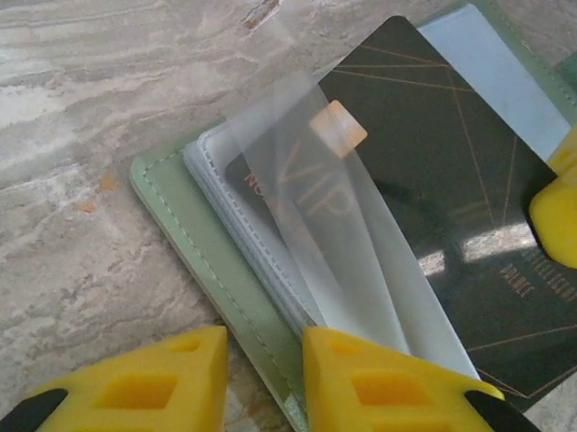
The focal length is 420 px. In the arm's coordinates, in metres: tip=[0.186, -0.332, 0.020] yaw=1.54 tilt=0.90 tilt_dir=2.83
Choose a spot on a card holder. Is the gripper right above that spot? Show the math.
Card holder: at (179, 226)
Where the gripper would land: (258, 350)
Offset right in the picture ≈ -0.021 m
Offset up in the picture ≈ 0.027 m
Picture right, in the arm's axes = (cos(yaw), sin(yaw)) = (cos(1.54), sin(1.54)) = (0.031, 1.000)
Picture up, in the arm's axes = (-sin(yaw), cos(yaw)) = (-1.000, 0.031)
Move = offset right × picture right + offset up × picture up = -0.021 × (0.031, 1.000) + 0.027 × (-1.000, 0.031) = (-0.028, -0.020) m
New position = tip + move = (0.186, -0.332) + (-0.028, -0.020) = (0.158, -0.352) m
Distance to move = √((-0.028)² + (-0.020)²) = 0.034 m
Lined up (within 0.02 m)? 0.034 ≥ 0.02, so no
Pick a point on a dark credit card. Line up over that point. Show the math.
Dark credit card: at (427, 145)
Where the gripper would land: (258, 350)
Offset right in the picture ≈ 0.031 m
Offset up in the picture ≈ 0.044 m
Picture right, in the arm's axes = (cos(yaw), sin(yaw)) = (cos(1.54), sin(1.54)) = (0.031, 1.000)
Picture up, in the arm's axes = (-sin(yaw), cos(yaw)) = (-1.000, 0.031)
Move = offset right × picture right + offset up × picture up = 0.031 × (0.031, 1.000) + 0.044 × (-1.000, 0.031) = (-0.043, 0.032) m
New position = tip + move = (0.186, -0.332) + (-0.043, 0.032) = (0.143, -0.300) m
Distance to move = √((-0.043)² + 0.032²) = 0.054 m
Already lined up (within 0.02 m)? 0.054 ≥ 0.02, so no
